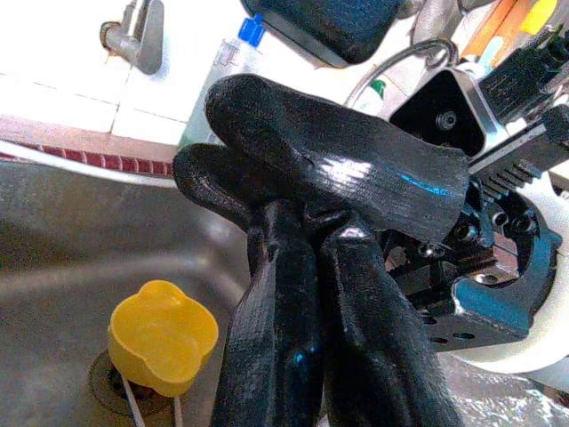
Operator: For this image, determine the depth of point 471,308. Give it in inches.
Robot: 4.0
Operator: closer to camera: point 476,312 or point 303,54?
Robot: point 476,312
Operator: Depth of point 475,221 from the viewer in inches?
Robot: 4.1
